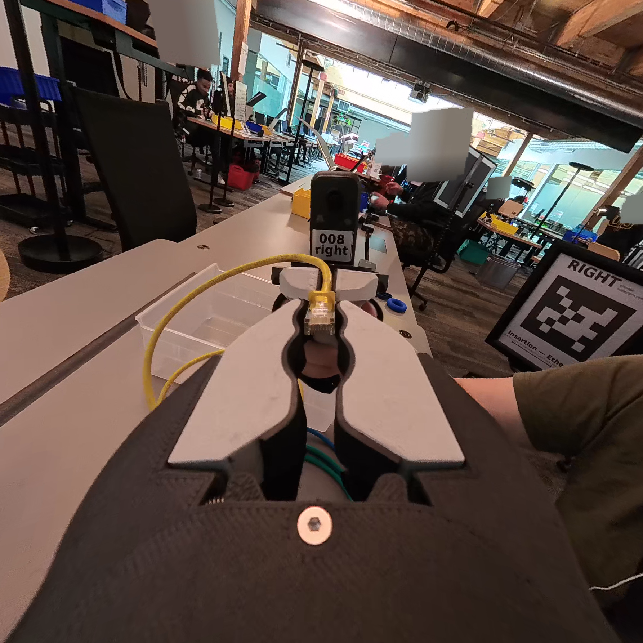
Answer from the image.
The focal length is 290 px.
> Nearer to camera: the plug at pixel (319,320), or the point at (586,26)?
That's the plug at pixel (319,320).
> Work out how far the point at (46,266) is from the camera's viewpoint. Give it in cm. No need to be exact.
Roughly 161 cm.
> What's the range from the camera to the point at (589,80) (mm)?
Maybe 4460 mm.
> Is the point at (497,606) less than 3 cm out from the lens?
no
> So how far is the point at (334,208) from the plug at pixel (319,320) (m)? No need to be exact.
They're about 0.17 m apart.
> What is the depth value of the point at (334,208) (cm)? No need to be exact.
Roughly 26 cm from the viewpoint.
